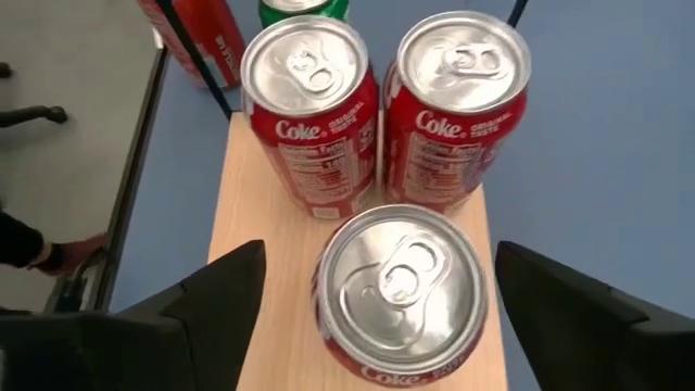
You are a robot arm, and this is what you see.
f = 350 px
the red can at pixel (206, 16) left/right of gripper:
Left
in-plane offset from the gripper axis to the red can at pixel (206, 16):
12.7 cm left, then 9.3 cm up
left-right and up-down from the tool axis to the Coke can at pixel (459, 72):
3.4 cm right, then 5.3 cm up
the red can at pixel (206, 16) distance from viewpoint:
27.8 cm
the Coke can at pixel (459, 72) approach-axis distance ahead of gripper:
5.7 cm
